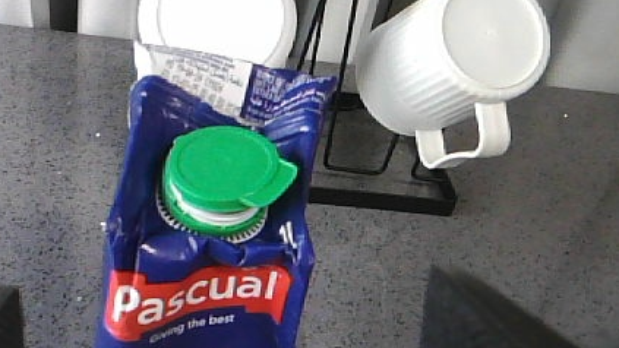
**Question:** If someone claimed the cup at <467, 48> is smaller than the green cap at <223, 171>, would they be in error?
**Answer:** yes

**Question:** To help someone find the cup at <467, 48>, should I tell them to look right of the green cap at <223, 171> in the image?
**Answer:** yes

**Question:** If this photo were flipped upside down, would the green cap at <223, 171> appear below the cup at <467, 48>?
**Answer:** no

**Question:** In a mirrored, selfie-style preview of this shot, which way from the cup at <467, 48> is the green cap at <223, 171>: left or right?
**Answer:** right

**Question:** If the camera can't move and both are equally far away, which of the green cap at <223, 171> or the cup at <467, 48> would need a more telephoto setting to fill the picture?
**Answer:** the green cap

